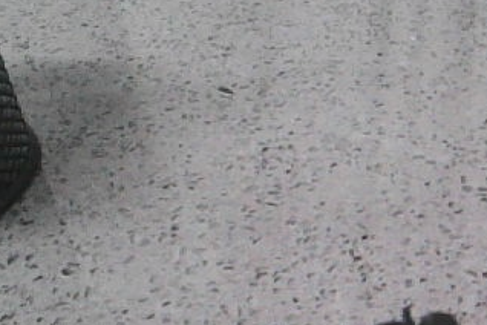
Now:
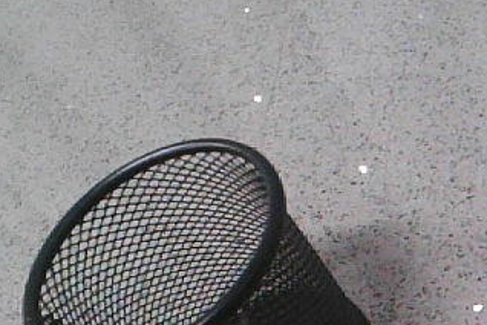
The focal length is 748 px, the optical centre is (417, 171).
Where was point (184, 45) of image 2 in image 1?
out of view
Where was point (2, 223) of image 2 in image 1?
out of view
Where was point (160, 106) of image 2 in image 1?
out of view
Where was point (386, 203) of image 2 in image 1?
[119, 46]
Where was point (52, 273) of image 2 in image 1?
out of view
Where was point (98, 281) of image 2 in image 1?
out of view
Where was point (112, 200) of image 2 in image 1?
out of view
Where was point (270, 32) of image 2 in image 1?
out of view
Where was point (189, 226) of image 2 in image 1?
out of view
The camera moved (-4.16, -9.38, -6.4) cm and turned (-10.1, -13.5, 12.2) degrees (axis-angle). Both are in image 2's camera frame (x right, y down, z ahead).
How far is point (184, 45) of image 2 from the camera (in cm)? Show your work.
Match in image 1: out of view, so can't triangulate
Depth by eye ≈ 50.9 cm
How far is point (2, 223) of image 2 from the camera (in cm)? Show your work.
Match in image 1: out of view, so can't triangulate
Depth by eye ≈ 43.8 cm
